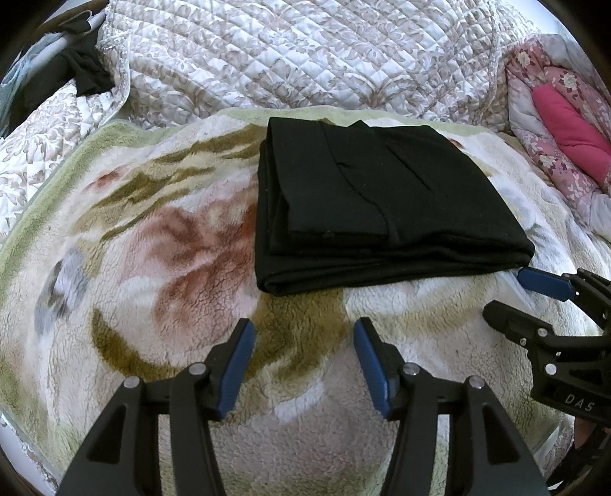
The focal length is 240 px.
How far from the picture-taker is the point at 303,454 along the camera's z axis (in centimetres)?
7.9

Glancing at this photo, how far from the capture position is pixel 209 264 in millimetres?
157

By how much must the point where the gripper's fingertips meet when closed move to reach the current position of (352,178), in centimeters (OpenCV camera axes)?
(3.6, -9.2, 2.3)

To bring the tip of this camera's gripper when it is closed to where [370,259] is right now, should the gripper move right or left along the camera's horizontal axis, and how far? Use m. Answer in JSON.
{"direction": "right", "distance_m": 0.036}

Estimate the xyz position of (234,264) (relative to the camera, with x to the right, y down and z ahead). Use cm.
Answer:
(-4.5, 0.2, 15.3)

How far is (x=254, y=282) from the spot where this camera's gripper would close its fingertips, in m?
0.037

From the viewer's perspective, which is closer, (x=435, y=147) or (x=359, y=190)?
(x=359, y=190)

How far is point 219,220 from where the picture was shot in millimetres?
187

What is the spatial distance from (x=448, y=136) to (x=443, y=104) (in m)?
0.140

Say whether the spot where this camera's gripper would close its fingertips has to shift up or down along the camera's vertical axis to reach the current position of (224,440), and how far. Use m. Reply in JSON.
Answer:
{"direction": "down", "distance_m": 0.050}

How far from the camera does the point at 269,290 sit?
0.120 metres

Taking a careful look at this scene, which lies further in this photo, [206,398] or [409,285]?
[409,285]

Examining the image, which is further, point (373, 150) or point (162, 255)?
point (373, 150)

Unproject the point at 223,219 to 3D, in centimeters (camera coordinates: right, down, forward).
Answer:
(-6.6, -3.5, 18.6)

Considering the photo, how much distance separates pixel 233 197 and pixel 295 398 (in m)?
0.173

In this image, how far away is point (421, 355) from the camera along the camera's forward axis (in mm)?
104

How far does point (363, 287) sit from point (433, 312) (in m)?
0.045

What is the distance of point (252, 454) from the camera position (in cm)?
7.8

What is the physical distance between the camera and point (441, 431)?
0.253 feet

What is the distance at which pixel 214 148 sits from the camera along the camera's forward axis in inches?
9.19

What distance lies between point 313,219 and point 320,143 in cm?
10.7

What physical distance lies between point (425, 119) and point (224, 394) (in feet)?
1.713

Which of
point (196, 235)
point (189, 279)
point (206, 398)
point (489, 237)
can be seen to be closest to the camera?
point (206, 398)

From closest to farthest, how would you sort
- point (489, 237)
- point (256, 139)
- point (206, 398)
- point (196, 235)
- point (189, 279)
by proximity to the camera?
point (206, 398) < point (489, 237) < point (189, 279) < point (196, 235) < point (256, 139)

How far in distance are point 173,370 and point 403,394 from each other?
11.4cm

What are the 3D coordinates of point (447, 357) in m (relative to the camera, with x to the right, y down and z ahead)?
(0.079, 0.052, 0.102)

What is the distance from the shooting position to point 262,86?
1.026 ft
